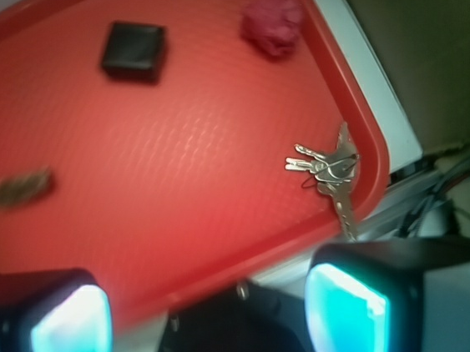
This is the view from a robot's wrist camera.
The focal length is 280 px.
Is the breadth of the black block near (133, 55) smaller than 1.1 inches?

no

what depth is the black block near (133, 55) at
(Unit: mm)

roughly 219 millimetres

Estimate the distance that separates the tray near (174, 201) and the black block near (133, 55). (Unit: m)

roughly 0.124 metres

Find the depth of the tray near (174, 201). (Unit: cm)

roughly 23.4 centimetres

